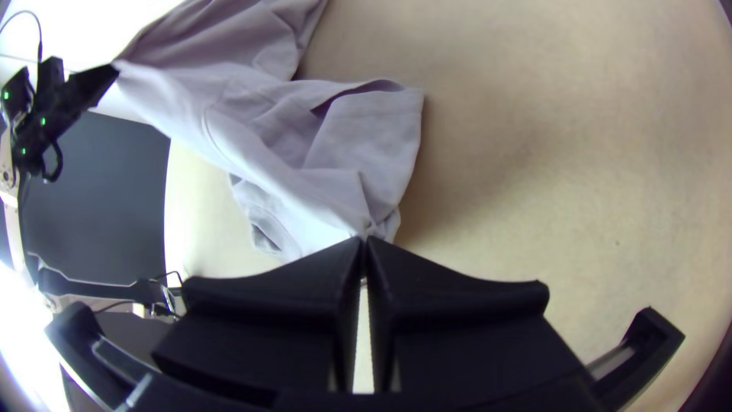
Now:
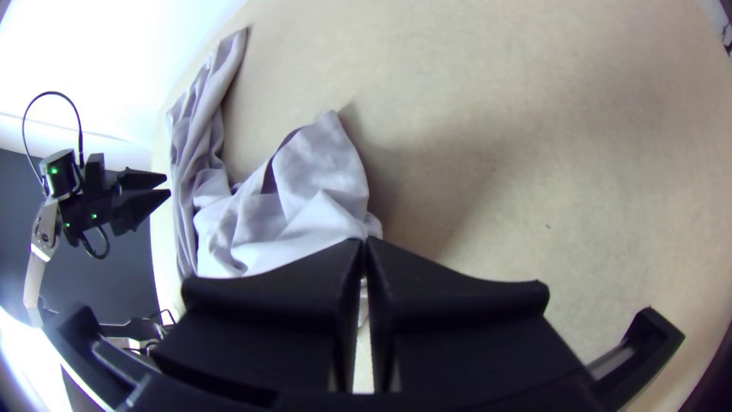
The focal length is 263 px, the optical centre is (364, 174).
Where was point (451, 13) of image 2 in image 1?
[555, 20]
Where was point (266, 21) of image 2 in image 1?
out of view
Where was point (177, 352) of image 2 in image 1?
on the gripper
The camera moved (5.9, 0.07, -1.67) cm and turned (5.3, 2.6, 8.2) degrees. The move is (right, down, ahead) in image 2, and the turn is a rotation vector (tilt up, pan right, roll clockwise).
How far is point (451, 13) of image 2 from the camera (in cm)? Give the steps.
Same point in image 1: (555, 20)
Lens distortion: too large to triangulate
Depth: about 17.8 cm
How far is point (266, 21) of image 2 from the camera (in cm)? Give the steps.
Same point in image 1: out of view, so can't triangulate
Depth: about 33.4 cm
